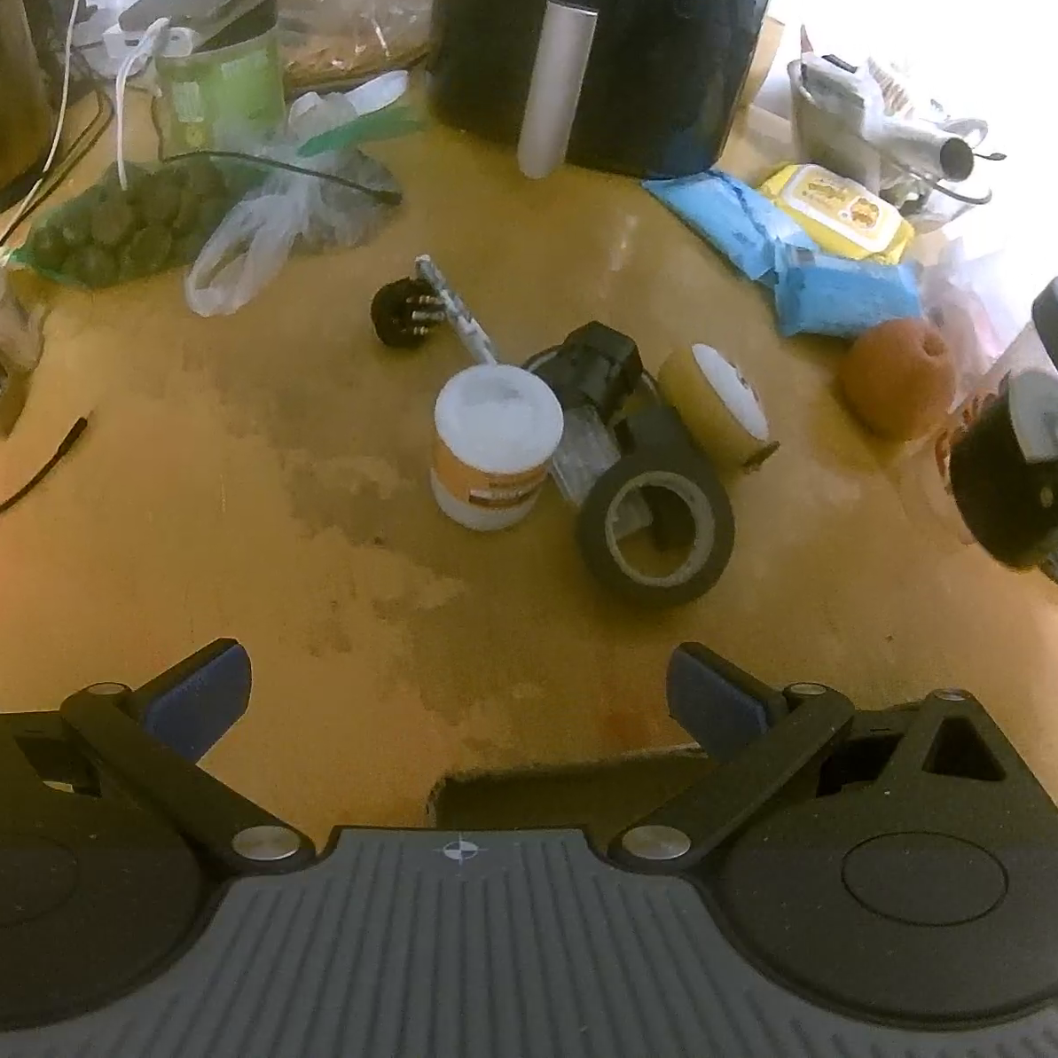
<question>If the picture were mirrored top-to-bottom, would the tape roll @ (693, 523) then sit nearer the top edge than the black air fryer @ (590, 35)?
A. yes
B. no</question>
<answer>A</answer>
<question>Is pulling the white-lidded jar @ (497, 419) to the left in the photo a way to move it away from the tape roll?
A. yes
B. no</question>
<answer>A</answer>
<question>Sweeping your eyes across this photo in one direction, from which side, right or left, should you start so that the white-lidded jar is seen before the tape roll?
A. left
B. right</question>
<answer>A</answer>
